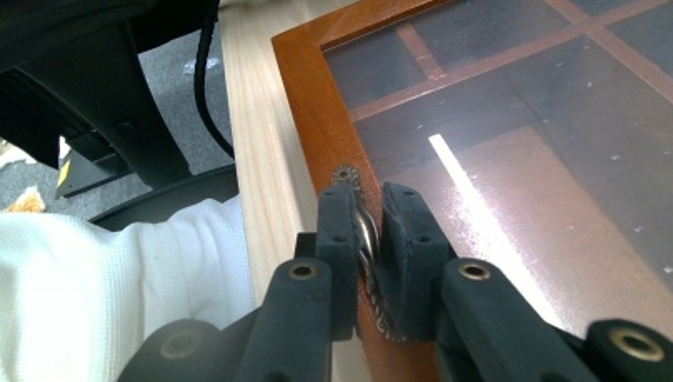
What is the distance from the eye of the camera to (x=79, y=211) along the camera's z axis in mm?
1243

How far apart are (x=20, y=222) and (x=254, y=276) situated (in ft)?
0.682

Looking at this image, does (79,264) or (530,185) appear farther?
(79,264)

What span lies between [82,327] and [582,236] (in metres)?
0.280

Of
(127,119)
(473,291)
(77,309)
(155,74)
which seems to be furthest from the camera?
(155,74)

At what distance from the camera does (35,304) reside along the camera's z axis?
227mm

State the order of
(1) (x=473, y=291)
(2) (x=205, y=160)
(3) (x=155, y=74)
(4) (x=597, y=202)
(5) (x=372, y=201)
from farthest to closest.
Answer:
(3) (x=155, y=74), (2) (x=205, y=160), (4) (x=597, y=202), (5) (x=372, y=201), (1) (x=473, y=291)

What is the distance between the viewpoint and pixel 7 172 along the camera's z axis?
1.455m

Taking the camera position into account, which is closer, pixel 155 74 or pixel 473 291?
pixel 473 291

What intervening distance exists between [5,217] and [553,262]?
0.358m

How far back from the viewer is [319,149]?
15.6 centimetres

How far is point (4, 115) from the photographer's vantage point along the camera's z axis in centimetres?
94.7

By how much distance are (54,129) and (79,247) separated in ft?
3.830

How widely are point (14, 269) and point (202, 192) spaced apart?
192mm

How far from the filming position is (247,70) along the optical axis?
28.2 cm

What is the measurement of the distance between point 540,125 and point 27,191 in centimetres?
174.9

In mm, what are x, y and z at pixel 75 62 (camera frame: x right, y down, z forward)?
(-229, -113, 314)

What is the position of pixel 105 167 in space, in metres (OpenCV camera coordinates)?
(-0.830, -0.084, 1.286)

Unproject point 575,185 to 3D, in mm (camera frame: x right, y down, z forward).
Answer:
(109, -2, 165)

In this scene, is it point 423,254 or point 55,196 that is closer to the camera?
point 423,254

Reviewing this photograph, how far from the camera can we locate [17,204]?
1.337 meters

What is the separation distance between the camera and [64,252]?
0.824 ft

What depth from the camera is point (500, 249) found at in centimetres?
15.0
